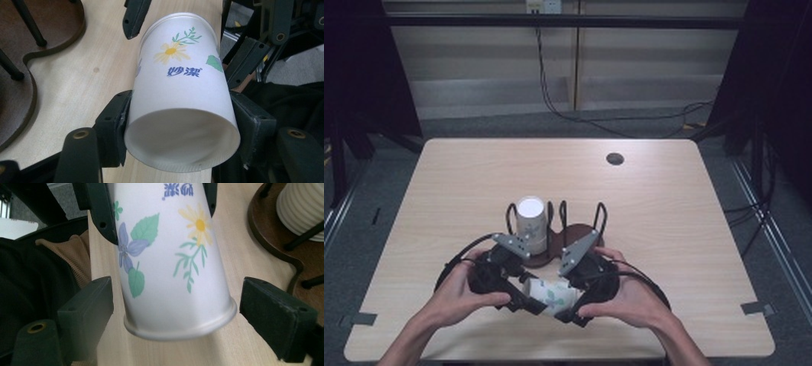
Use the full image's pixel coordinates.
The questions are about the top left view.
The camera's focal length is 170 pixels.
Camera-to-cup at pixel (182, 94) range? A rough figure will do. The estimated depth of the cup at pixel (182, 94) from the camera is 0.06 m.
In this image, which is closer: the spot at pixel (165, 7) or the spot at pixel (15, 127)? Between the spot at pixel (165, 7) and the spot at pixel (15, 127), the one that comes first in depth is the spot at pixel (15, 127).
Of the spot at pixel (172, 65) and the spot at pixel (75, 46), which sits deeper in the scene? When the spot at pixel (172, 65) and the spot at pixel (75, 46) are compared by camera distance, the farther is the spot at pixel (75, 46).
If you stretched a string from the cup at pixel (182, 94) straight to the spot at pixel (15, 127), how long would it be? A rough figure will do. The segment joining the cup at pixel (182, 94) and the spot at pixel (15, 127) has a length of 0.14 m.
how far away is the spot at pixel (172, 65) from the spot at pixel (165, 7)
A rough figure will do. The real-world distance between the spot at pixel (165, 7) and the spot at pixel (172, 65) is approximately 0.21 m.
